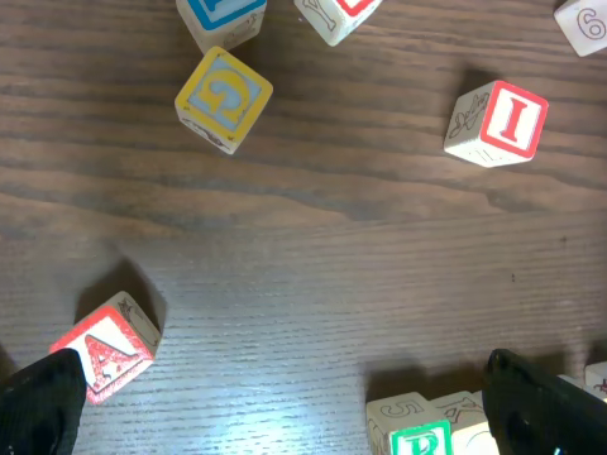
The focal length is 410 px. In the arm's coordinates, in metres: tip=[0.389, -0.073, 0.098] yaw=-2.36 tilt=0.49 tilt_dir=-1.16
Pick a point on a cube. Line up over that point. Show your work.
Cube: at (500, 113)
Where the gripper would land: (236, 296)
Gap right in the image ≈ 0.117 m
Gap up in the image ≈ 0.087 m
Image right, in the arm's axes = (cos(yaw), sin(yaw)) = (cos(-2.36), sin(-2.36)) = (-0.710, -0.704)
Image up, in the arm's axes = (-sin(yaw), cos(yaw)) = (0.704, -0.710)
Move = gap right * image right + gap up * image up = 0.117 * (-0.710, -0.704) + 0.087 * (0.704, -0.710) = (-0.022, -0.144) m
Goal = tip + move = (0.389, -0.073) + (-0.022, -0.144) = (0.367, -0.217) m
Length of the move = sqrt((-0.022)^2 + (-0.144)^2) = 0.146 m
Lined up to begin with (within 0.02 m)? 0.146 >= 0.02, so no
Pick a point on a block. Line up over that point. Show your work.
Block: at (224, 95)
Where the gripper would land: (236, 296)
Gap right in the image ≈ -0.008 m
Gap up in the image ≈ 0.087 m
Image right, in the arm's axes = (cos(yaw), sin(yaw)) = (cos(-2.36), sin(-2.36)) = (-0.710, -0.704)
Image up, in the arm's axes = (-sin(yaw), cos(yaw)) = (0.704, -0.710)
Move = gap right * image right + gap up * image up = -0.008 * (-0.710, -0.704) + 0.087 * (0.704, -0.710) = (0.067, -0.056) m
Goal = tip + move = (0.389, -0.073) + (0.067, -0.056) = (0.456, -0.129) m
Length of the move = sqrt(0.067^2 + (-0.056)^2) = 0.087 m
Lined up to begin with (within 0.02 m)? 0.087 >= 0.02, so no
